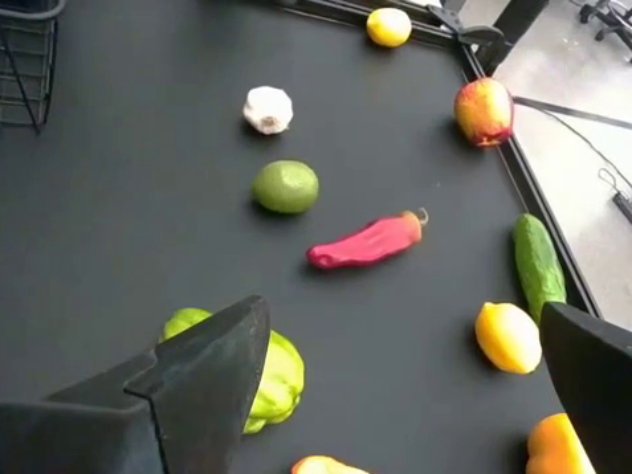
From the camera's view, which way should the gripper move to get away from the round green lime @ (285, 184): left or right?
Right.
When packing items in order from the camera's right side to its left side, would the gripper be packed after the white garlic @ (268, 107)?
No.
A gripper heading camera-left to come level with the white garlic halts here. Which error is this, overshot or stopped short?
Stopped short.
